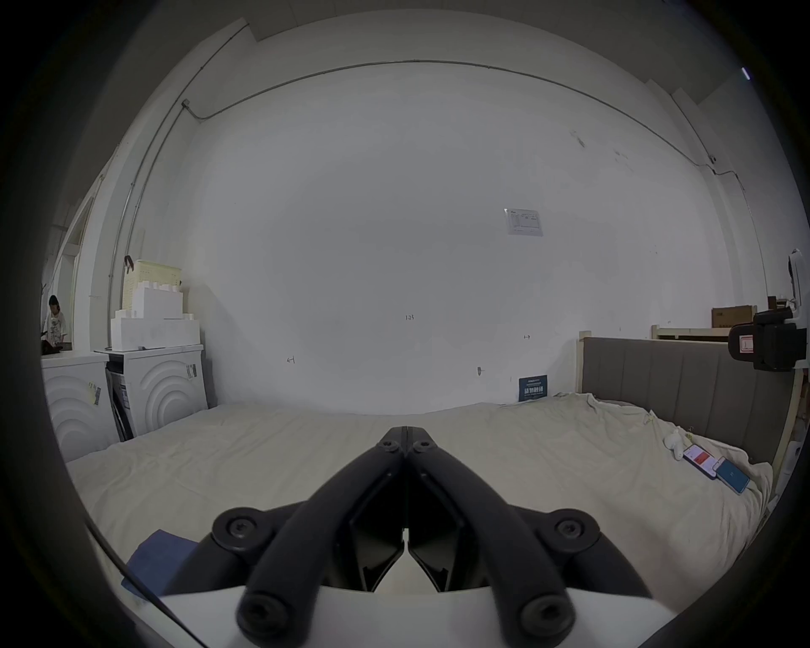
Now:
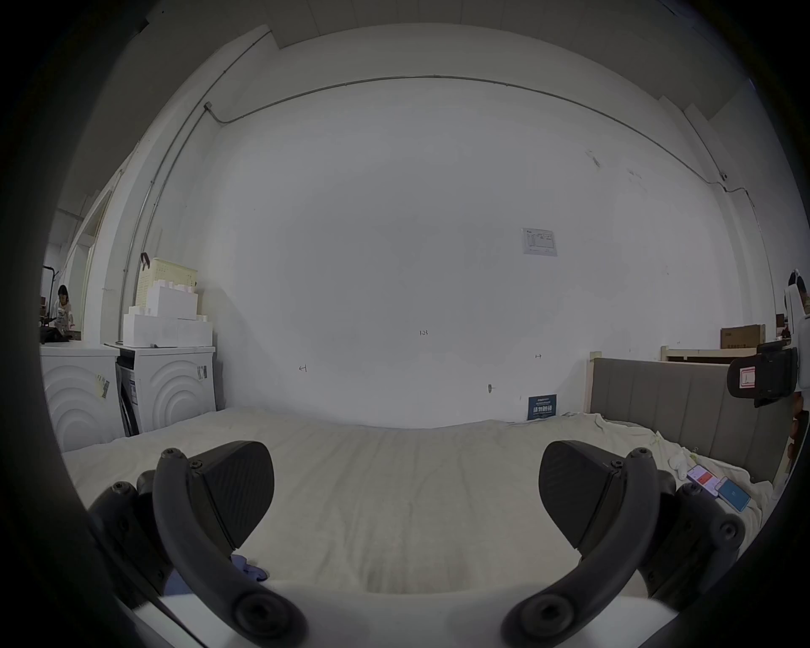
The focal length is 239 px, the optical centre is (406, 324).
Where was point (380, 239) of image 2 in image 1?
[362, 226]
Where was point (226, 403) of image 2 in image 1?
[217, 400]
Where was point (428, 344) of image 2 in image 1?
[415, 329]
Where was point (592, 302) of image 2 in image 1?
[580, 282]
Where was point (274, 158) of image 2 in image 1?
[254, 151]
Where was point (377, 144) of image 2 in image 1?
[357, 131]
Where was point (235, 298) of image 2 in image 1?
[220, 293]
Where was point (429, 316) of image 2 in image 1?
[415, 301]
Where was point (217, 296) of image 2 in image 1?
[202, 293]
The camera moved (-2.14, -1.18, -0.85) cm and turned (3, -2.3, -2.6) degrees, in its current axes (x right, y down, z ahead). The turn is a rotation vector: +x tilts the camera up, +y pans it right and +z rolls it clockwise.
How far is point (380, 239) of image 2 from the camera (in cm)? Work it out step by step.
Match in image 1: (362, 226)
Lens distortion: small
Without the rotation = (362, 226) rotated by (-3, 2.3, 2.6) degrees = (377, 239)
Disparity in x = 377 - 380 = -3 px, too small to triangulate
Depth: about 122.2 cm
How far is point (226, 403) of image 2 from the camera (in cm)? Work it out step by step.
Match in image 1: (217, 400)
Lens distortion: too large to triangulate
Depth: about 121.3 cm
